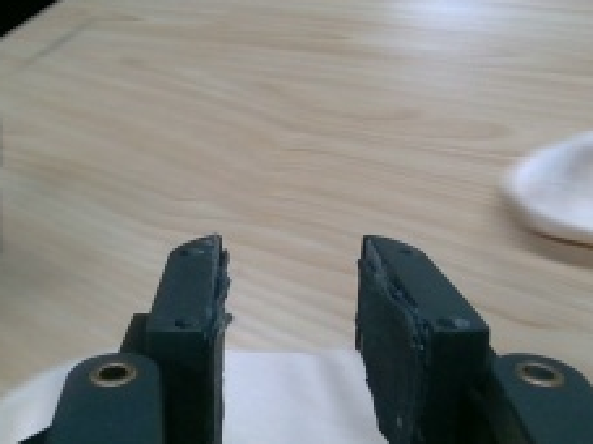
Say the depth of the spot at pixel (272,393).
185 mm.
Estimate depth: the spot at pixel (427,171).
252 mm.
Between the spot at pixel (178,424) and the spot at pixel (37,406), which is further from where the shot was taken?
The spot at pixel (37,406).
